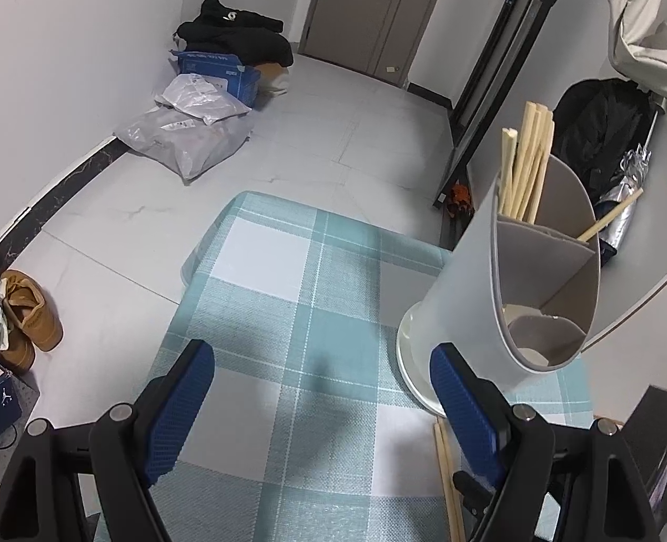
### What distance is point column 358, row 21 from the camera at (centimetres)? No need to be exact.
182

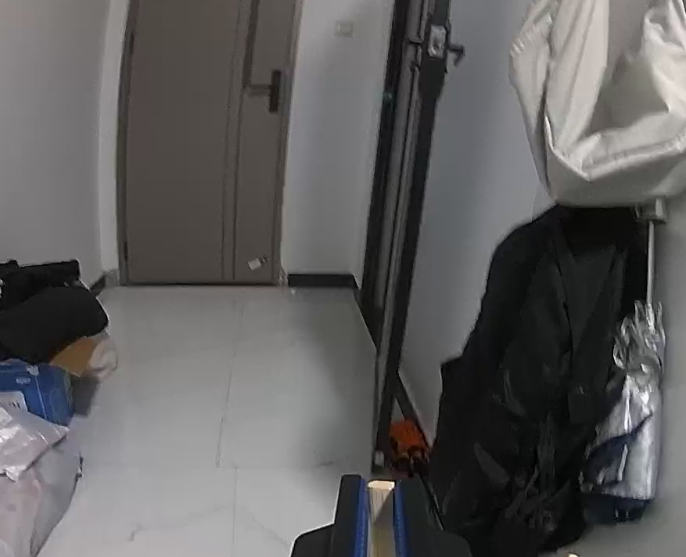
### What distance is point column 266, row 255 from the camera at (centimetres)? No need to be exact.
243

